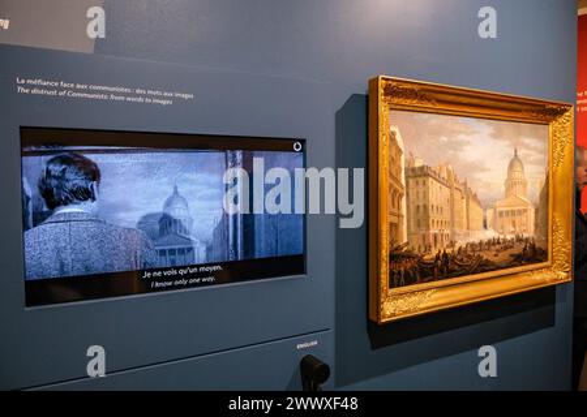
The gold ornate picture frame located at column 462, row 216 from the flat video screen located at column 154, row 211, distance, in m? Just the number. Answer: 0.89
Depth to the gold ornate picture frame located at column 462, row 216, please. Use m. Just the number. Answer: 1.48
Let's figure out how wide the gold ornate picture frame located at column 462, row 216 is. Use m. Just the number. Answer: 0.65
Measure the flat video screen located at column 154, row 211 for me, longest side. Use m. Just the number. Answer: 0.60
